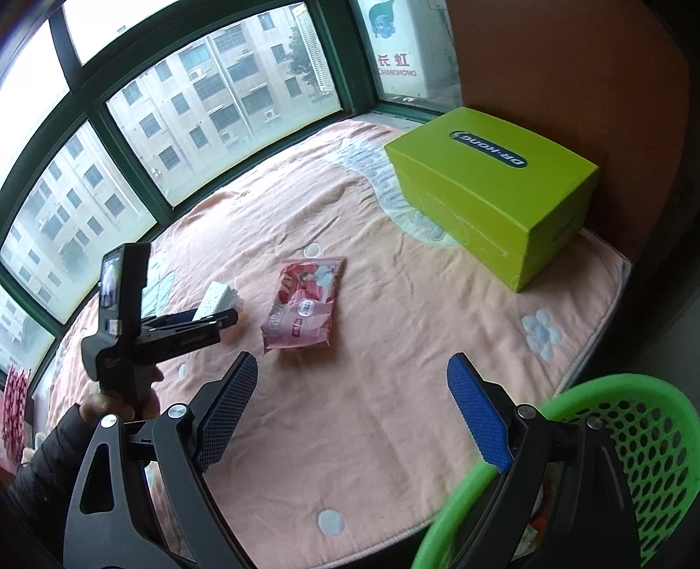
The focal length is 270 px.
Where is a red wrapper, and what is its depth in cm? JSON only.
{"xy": [300, 317], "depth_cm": 25.3}
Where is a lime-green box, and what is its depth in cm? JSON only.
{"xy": [509, 192], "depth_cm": 18.4}
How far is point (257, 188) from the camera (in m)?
0.514
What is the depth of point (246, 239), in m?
0.406
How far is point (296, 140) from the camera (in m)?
0.638
